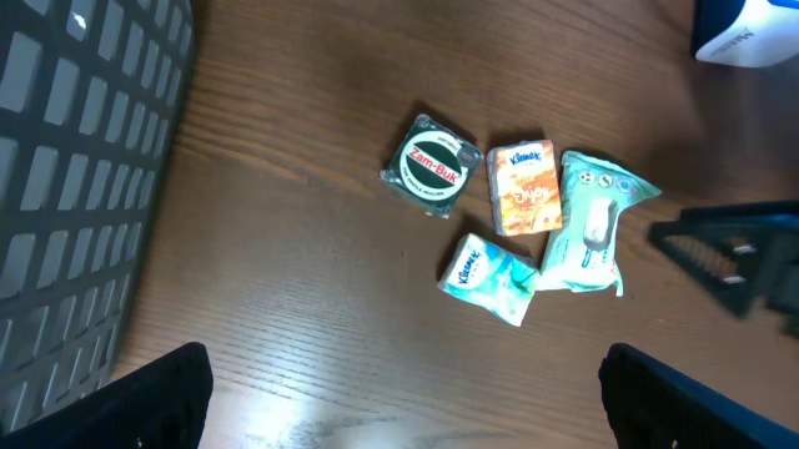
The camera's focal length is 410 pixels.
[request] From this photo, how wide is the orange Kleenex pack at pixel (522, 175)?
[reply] 5.4 cm
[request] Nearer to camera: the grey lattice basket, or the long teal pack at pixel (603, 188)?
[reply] the grey lattice basket
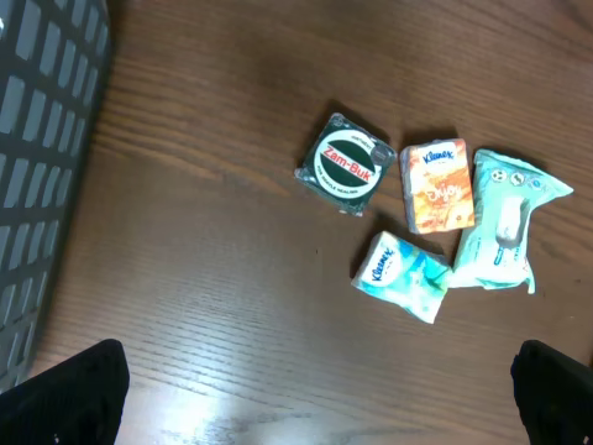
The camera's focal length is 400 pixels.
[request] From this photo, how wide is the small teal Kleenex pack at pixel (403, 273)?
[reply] 4.8 cm
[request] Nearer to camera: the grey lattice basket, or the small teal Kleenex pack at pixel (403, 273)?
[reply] the grey lattice basket
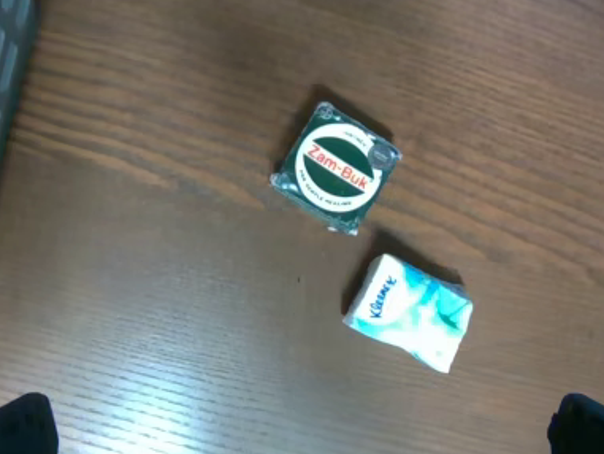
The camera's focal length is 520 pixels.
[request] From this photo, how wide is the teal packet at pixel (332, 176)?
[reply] 6.0 cm
